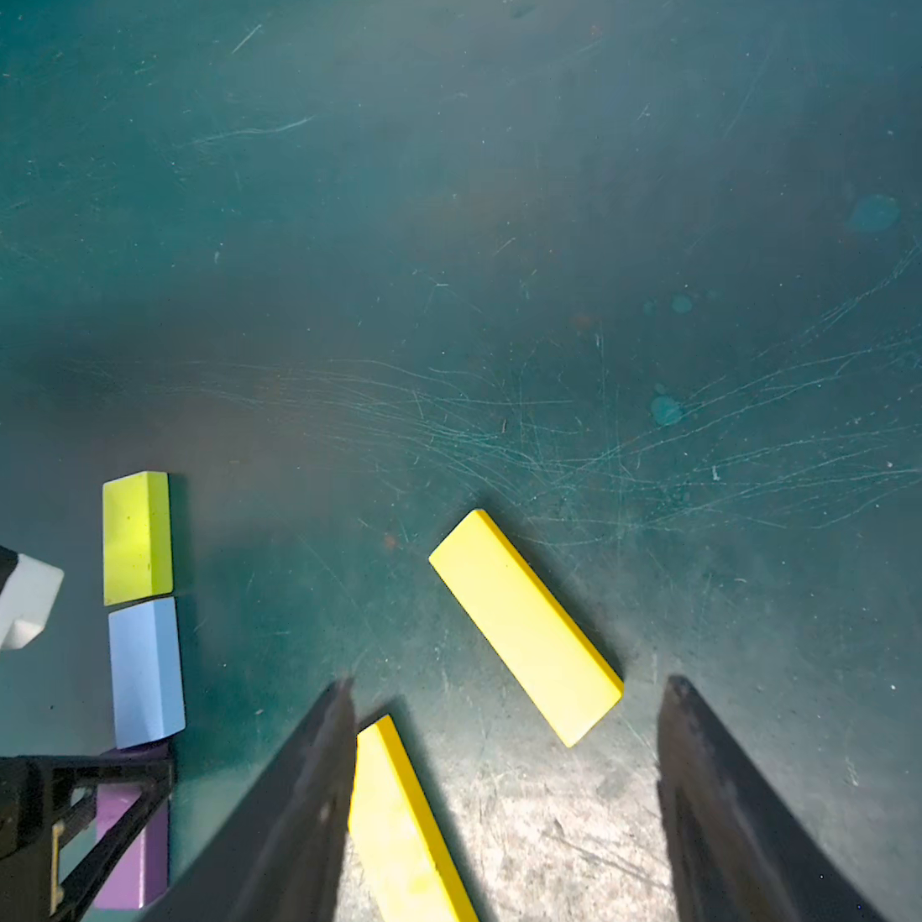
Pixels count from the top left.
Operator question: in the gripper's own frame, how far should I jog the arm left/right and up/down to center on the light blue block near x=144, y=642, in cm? 17.6cm left, then 13.6cm down
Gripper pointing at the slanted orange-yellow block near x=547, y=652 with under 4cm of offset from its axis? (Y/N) N
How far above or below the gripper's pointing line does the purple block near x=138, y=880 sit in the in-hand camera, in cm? 21.0cm down
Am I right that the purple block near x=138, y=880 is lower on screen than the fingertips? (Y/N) Y
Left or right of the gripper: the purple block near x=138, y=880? left
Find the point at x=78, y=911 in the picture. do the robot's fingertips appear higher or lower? higher
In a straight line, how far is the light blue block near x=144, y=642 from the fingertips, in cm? 26.3cm
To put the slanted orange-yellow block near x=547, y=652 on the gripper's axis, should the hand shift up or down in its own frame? down
